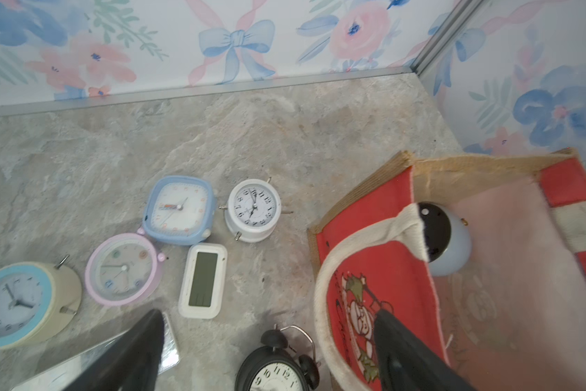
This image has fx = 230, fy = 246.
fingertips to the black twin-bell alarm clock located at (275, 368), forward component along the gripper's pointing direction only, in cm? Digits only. 9.7
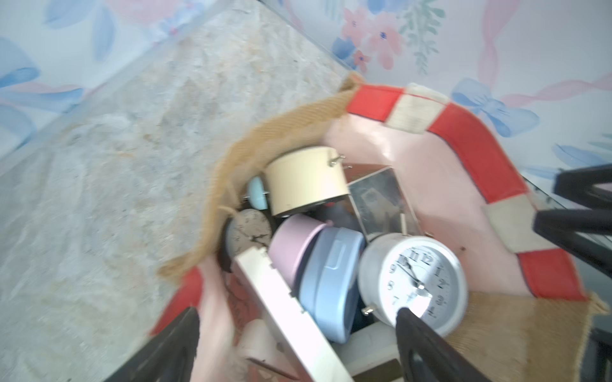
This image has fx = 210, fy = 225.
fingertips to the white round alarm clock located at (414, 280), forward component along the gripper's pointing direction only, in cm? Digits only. 7.8
